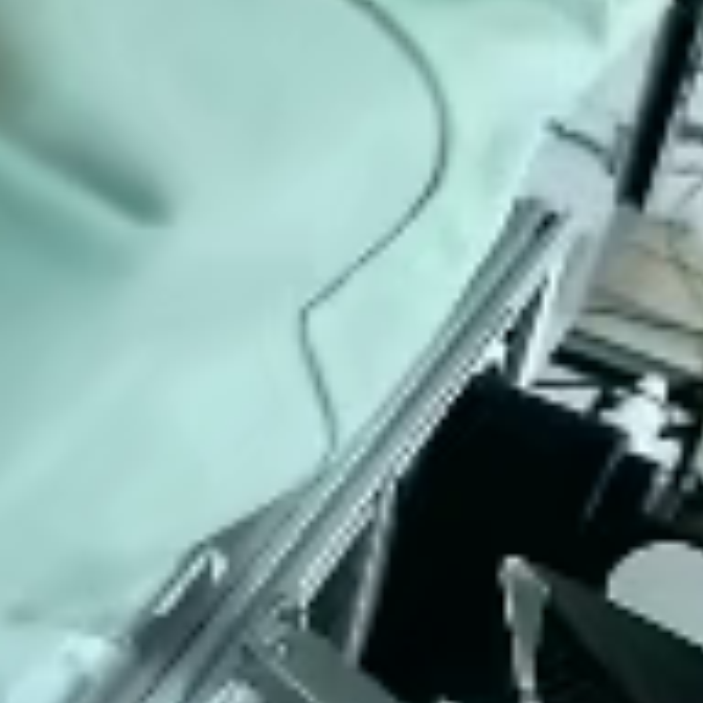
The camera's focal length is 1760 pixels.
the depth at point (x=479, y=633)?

roughly 29.5in

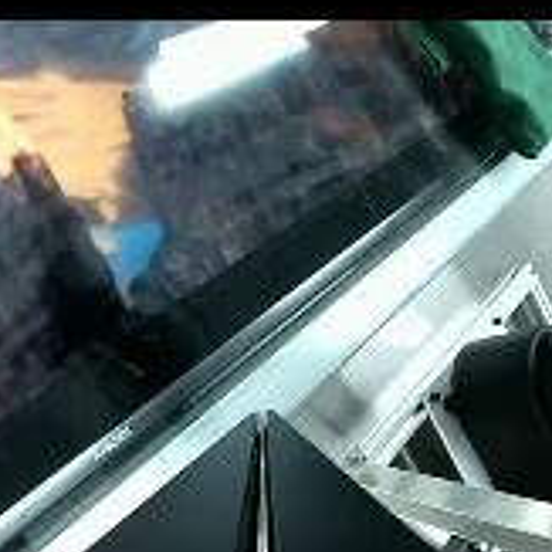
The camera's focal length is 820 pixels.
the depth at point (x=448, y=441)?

roughly 25.4in

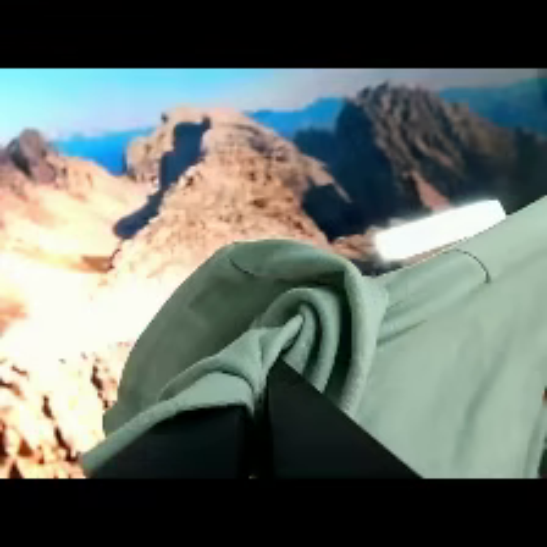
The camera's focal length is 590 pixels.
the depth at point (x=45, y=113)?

roughly 22.1in

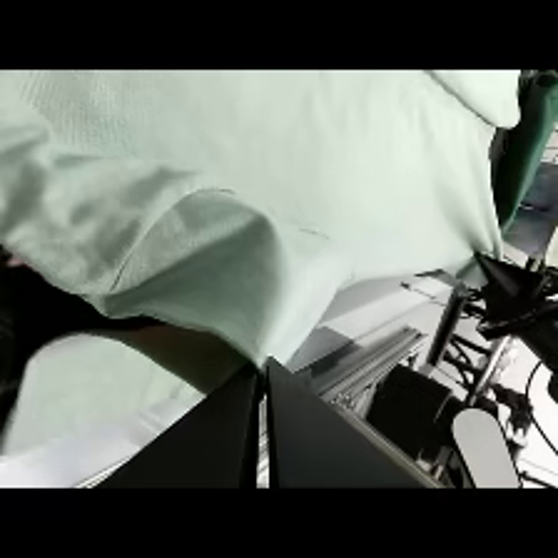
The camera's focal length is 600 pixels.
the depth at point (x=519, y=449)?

roughly 97.5in

